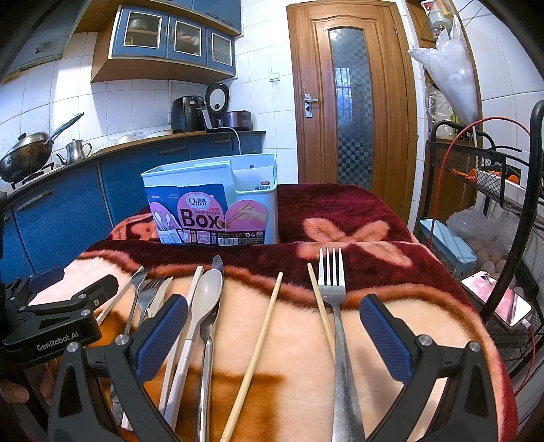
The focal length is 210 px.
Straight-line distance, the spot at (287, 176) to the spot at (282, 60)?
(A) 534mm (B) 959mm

(B) 959mm

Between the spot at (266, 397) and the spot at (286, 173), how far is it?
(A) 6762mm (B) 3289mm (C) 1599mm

(C) 1599mm

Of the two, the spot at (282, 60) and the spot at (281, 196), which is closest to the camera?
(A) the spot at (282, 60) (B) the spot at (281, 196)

(B) the spot at (281, 196)

